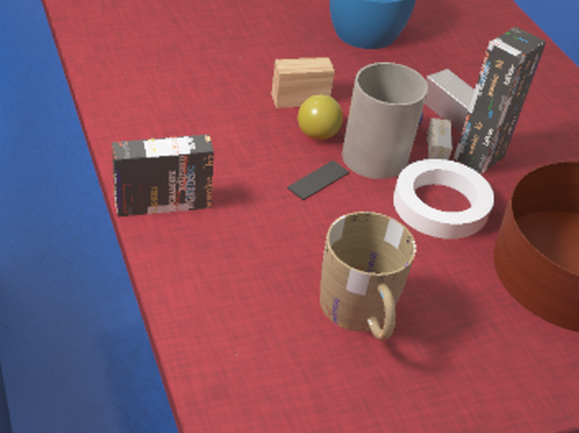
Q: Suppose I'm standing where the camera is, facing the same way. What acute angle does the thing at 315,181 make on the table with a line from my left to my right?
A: Around 44 degrees.
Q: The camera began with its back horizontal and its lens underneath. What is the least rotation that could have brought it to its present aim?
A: Around 47 degrees.
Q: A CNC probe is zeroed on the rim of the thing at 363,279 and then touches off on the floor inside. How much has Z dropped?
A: Around 4 inches.
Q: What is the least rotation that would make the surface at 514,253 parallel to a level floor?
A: Around 88 degrees.
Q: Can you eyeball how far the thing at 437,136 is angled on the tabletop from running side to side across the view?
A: Around 85 degrees.
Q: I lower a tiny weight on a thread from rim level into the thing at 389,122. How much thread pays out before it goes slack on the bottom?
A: Around 4 inches.
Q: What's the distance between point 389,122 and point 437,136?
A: Around 5 inches.
